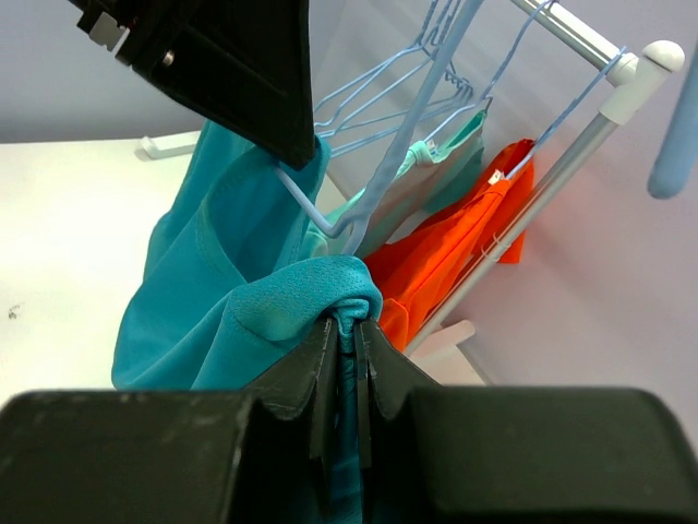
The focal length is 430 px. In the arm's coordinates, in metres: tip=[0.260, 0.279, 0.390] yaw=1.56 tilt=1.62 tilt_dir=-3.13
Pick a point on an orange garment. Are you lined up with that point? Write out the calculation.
Orange garment: at (416, 270)
Where the gripper would land if it went straight down: (345, 320)
Offset right in the image ≈ 0.106 m
Offset up in the image ≈ 0.148 m
Image right, in the arm's axes = (cos(yaw), sin(yaw)) = (cos(1.56), sin(1.56)) = (0.011, 1.000)
Image up, in the arm's axes = (-sin(yaw), cos(yaw)) = (-1.000, 0.011)
Move = offset right × image right + offset up × image up = 0.106 × (0.011, 1.000) + 0.148 × (-1.000, 0.011) = (-0.147, 0.108) m
Goal = tip + move = (0.260, 0.279) + (-0.147, 0.108) = (0.113, 0.387) m
Length of the move = √((-0.147)² + 0.108²) = 0.182 m
Lined up (within 0.02 m)? 0.182 ≥ 0.02, so no
